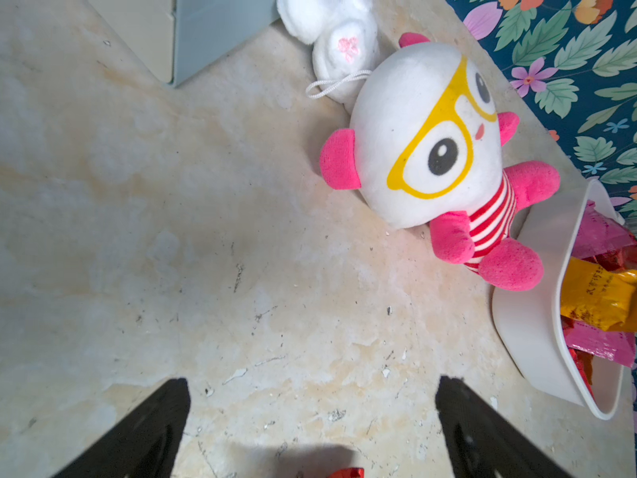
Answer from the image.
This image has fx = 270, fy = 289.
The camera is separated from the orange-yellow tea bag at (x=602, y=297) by 23.5cm.
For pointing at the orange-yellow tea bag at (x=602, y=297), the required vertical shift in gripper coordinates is down.
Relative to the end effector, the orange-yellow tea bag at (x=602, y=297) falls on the right.
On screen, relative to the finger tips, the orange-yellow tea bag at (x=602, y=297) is higher.
